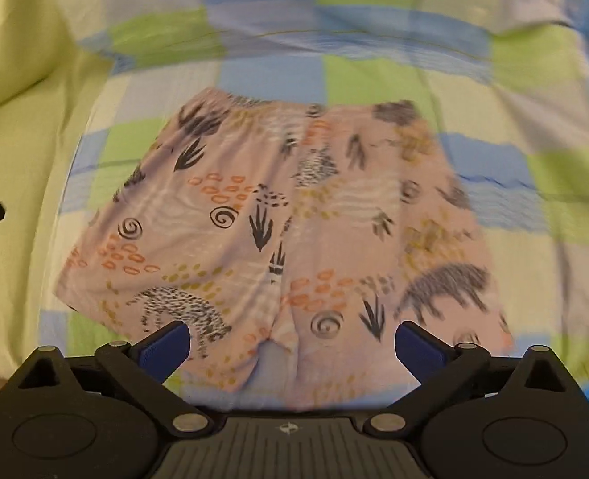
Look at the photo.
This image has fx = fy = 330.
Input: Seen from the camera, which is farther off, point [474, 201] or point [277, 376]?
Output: point [474, 201]
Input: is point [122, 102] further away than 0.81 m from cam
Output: no
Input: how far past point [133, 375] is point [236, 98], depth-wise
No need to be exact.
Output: ~0.38 m
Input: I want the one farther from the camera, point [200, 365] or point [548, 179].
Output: point [548, 179]
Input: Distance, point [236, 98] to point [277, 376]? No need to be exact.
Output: ~0.38 m
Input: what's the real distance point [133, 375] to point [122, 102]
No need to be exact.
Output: ~0.54 m
